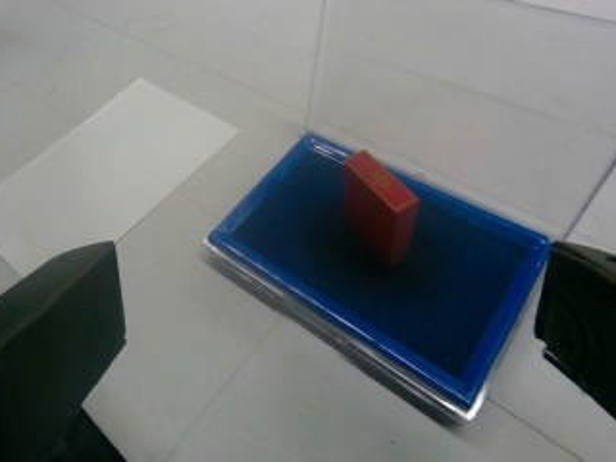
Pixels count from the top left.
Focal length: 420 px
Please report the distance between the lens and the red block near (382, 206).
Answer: 15.7 cm
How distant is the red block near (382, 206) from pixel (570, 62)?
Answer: 19.9 cm
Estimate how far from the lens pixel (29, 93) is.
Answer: 31.3 cm
